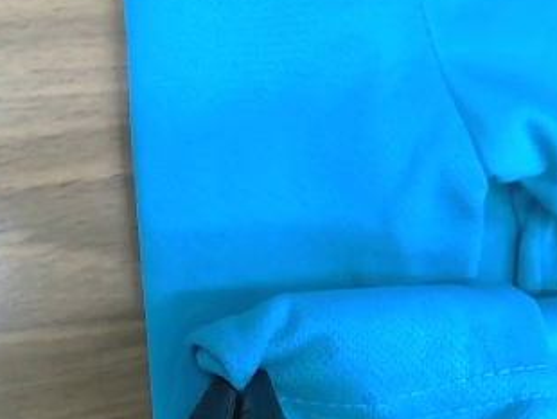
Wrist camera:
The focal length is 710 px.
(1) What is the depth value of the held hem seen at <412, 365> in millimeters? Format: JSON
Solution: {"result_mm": 153}
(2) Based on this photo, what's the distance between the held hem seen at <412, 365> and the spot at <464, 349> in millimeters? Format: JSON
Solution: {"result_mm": 13}
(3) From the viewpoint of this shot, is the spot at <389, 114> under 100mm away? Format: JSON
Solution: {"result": false}
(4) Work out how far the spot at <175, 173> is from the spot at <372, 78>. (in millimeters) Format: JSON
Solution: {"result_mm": 55}
